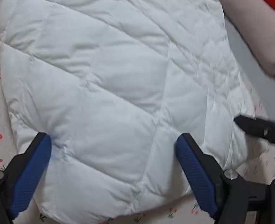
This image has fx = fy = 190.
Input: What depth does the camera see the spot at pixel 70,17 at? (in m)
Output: Approximately 0.115 meters.
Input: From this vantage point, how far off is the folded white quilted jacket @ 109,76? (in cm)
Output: It's about 11.6 centimeters away.
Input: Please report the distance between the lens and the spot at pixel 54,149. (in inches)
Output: Approximately 4.3 inches.
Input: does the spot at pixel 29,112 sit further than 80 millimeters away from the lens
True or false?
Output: true
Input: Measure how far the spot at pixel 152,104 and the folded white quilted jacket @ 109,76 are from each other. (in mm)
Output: roughly 33 millimeters
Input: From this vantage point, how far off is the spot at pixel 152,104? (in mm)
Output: It's about 124 millimeters away.
